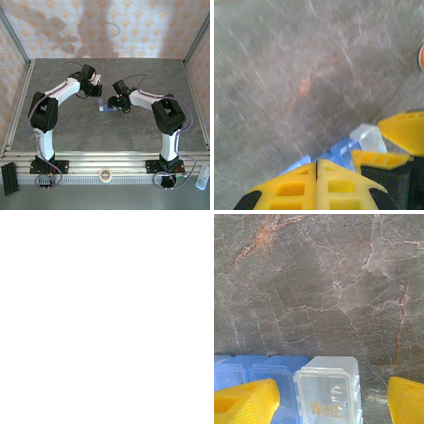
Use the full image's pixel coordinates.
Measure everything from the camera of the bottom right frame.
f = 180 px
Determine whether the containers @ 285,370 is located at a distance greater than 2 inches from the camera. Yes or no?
Yes.

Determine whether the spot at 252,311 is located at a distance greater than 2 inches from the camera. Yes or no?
Yes.

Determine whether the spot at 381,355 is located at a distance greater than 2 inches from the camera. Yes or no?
Yes.

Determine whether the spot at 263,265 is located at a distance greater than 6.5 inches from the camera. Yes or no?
No.

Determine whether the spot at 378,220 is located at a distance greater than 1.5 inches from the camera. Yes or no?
Yes.

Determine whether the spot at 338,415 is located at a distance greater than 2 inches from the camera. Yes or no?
Yes.

